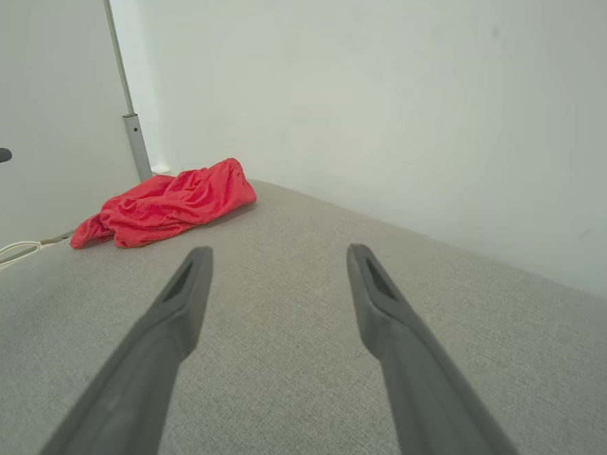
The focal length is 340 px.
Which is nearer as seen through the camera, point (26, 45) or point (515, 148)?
point (515, 148)

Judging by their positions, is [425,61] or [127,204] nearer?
[127,204]

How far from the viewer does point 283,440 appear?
21.8 centimetres

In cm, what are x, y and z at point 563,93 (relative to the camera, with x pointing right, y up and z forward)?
(33.9, 17.5, 44.5)

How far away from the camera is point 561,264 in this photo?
1.674 ft

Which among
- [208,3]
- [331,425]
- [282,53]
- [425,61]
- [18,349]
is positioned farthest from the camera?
[208,3]

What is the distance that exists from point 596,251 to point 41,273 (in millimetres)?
757

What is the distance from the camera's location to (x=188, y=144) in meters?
1.086

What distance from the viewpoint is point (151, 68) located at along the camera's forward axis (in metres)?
1.070

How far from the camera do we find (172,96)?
104.2 centimetres

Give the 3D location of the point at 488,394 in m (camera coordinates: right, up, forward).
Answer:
(0.135, -0.122, 0.239)

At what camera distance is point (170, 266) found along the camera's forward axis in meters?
0.390

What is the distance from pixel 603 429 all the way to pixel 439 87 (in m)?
0.485

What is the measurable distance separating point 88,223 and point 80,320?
171 millimetres

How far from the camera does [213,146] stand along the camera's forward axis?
1.000 meters

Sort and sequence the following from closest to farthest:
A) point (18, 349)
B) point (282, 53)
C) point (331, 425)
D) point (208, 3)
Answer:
point (331, 425) → point (18, 349) → point (282, 53) → point (208, 3)

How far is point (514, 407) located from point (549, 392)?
0.113 feet

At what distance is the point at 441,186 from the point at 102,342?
549mm

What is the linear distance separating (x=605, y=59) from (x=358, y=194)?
16.43 inches

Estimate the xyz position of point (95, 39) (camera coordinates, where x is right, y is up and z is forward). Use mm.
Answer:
(-586, 530, 934)

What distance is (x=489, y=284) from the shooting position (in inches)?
14.11

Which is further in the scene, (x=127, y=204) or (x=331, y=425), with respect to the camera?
(x=127, y=204)

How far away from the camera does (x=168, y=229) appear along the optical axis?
1.467ft
